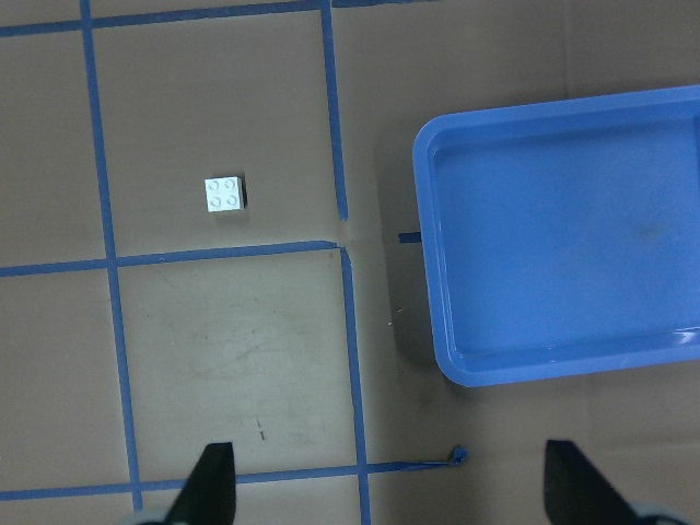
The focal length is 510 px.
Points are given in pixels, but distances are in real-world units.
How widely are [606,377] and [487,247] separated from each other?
185mm

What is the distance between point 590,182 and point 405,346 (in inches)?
9.90

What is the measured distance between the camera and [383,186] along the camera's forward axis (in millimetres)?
514

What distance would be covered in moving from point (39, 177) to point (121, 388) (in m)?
0.23

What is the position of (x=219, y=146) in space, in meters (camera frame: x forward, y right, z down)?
(0.512, -0.137, -0.117)

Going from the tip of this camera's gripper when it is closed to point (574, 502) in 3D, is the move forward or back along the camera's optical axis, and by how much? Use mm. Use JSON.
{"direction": "back", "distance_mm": 35}

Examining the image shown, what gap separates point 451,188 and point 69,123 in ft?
1.28

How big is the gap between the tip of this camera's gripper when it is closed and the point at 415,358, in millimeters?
369

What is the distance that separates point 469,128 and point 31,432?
0.55 m

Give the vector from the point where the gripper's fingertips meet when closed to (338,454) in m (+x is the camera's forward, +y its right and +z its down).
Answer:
(0.369, -0.029, 0.143)

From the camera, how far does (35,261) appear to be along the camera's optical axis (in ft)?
1.70

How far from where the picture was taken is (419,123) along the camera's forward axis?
51.1cm

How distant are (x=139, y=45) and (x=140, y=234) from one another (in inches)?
7.46

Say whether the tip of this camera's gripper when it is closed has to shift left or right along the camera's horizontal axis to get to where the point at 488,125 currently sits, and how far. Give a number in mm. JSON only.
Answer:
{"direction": "right", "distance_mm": 116}

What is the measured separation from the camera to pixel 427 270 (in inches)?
19.07

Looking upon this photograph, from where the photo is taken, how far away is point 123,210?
51.5cm

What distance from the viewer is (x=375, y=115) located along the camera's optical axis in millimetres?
510

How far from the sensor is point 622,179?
1.683ft

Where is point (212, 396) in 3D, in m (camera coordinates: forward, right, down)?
(0.526, -0.148, 0.140)

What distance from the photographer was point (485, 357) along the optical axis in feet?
1.70

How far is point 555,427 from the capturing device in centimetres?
52.9

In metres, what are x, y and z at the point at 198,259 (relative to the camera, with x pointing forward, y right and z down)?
(0.519, -0.160, -0.002)
